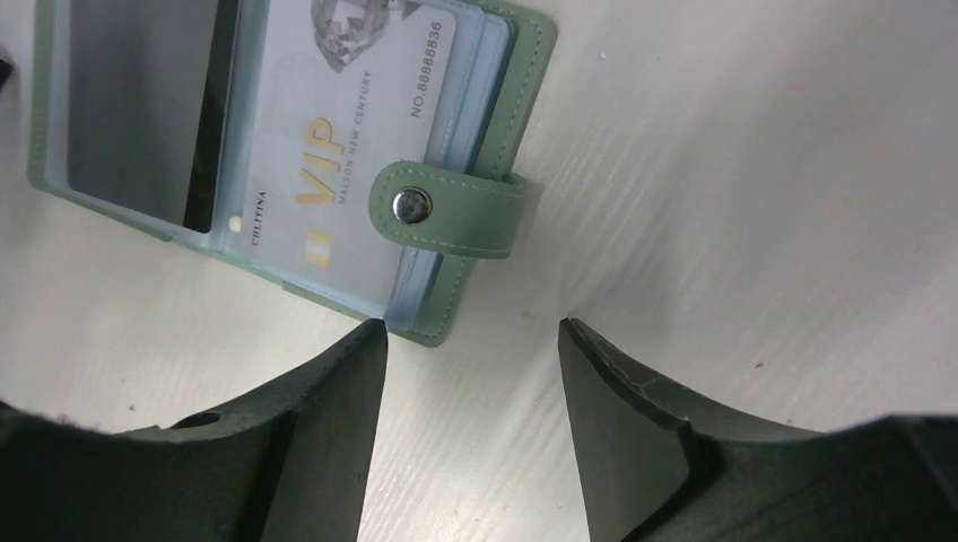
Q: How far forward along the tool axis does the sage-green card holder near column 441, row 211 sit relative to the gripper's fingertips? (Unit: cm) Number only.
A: 1.1
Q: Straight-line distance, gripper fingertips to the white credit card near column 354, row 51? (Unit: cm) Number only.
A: 8.6
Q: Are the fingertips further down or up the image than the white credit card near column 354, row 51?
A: down
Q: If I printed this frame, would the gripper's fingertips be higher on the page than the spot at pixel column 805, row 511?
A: yes
